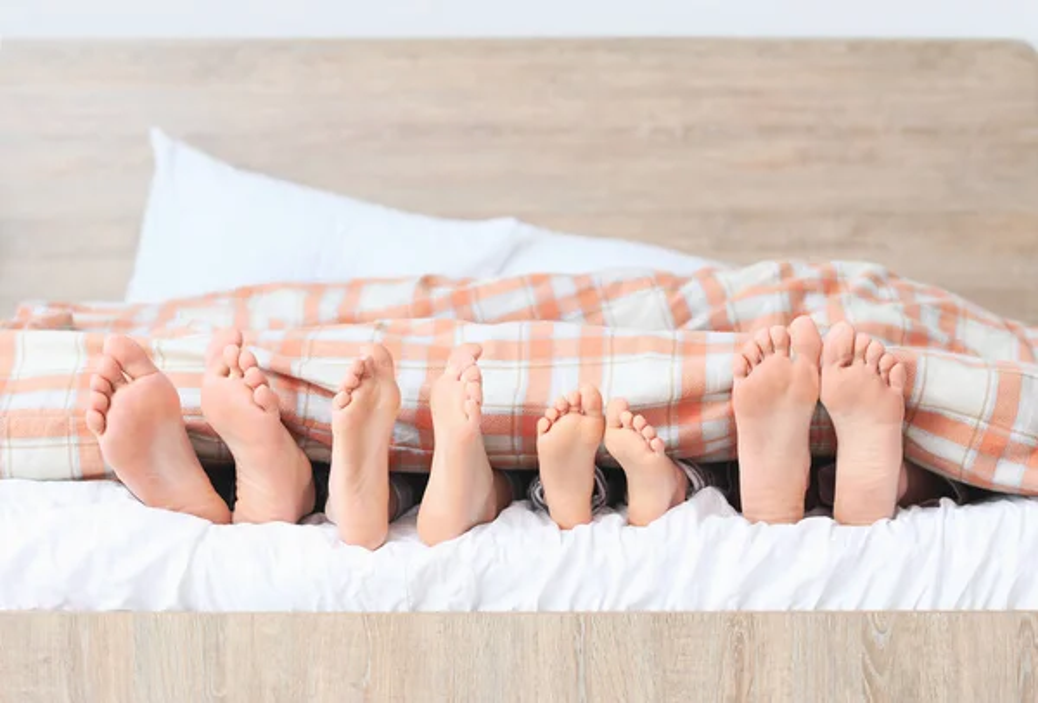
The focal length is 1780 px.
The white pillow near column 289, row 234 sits 2.93 m from the camera.
